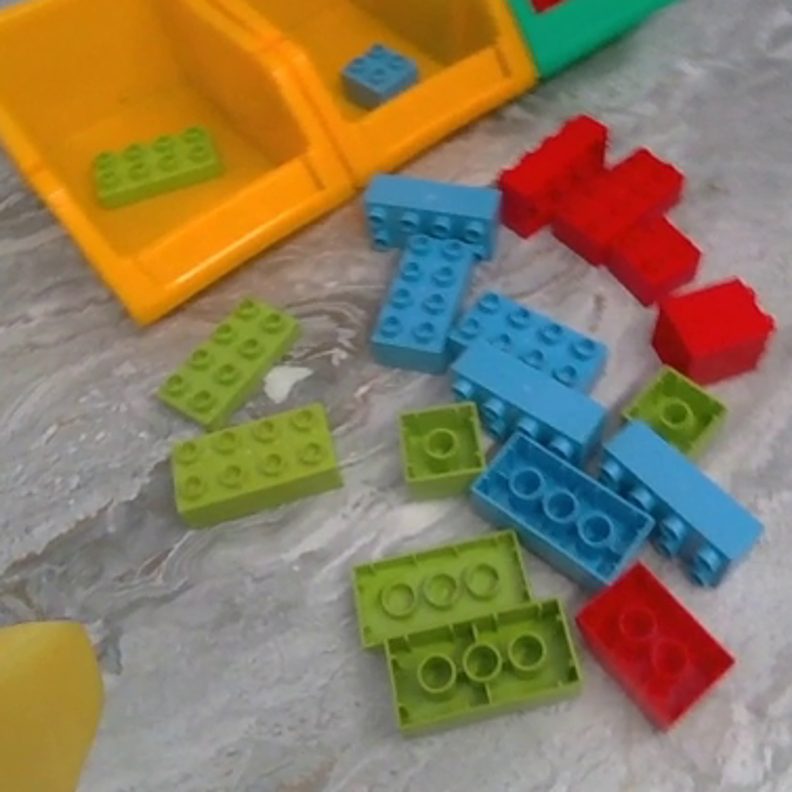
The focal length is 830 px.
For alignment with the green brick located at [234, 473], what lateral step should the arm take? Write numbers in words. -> Left: eleven centimetres
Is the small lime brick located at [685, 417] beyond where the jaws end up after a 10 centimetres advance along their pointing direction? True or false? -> True
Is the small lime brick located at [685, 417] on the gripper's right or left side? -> Right
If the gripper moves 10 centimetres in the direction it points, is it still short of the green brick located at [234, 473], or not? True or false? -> True
